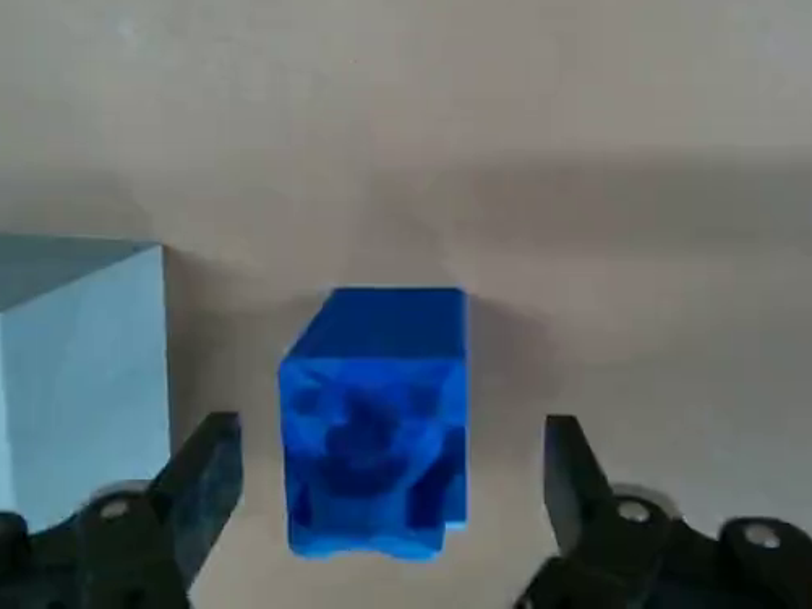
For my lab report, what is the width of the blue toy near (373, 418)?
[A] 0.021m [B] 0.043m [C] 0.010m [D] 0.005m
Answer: [B]
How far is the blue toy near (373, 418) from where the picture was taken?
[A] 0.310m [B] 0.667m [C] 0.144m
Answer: [C]
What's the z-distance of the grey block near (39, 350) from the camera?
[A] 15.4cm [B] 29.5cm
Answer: [A]
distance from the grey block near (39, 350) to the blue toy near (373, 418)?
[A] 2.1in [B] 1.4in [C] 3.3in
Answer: [C]
